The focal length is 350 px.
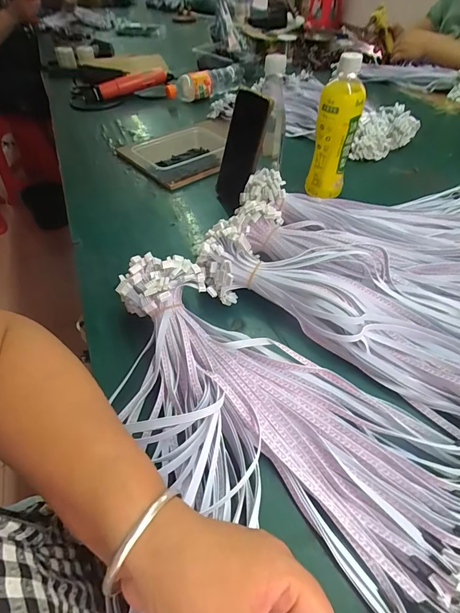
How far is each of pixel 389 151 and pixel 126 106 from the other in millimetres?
709

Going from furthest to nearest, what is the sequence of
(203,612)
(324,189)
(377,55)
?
(377,55)
(324,189)
(203,612)

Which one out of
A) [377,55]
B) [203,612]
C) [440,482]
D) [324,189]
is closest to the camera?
[203,612]

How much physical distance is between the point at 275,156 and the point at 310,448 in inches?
22.03

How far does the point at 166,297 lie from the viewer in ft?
1.231

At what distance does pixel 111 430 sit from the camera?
0.736 feet

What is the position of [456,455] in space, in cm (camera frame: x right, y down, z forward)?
(19.6, 12.9, 30.4)

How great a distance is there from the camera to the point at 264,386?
1.107ft

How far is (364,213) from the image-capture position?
0.523m

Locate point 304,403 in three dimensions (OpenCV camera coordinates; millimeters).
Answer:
(69, 90, 327)

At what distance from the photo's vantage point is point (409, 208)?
55.9 centimetres

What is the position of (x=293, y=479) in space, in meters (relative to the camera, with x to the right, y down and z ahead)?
(0.053, 0.145, 0.294)

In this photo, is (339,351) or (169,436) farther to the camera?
(339,351)

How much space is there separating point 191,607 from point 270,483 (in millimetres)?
157

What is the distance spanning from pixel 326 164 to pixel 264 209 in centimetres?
18.8

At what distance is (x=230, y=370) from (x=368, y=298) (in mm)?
182

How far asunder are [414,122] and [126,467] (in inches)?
31.82

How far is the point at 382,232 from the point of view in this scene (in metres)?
0.490

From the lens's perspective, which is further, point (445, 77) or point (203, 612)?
point (445, 77)

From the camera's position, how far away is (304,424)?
31.9 centimetres

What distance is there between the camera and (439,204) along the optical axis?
568 mm

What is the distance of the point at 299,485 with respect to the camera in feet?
0.956

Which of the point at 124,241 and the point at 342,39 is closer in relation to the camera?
the point at 124,241
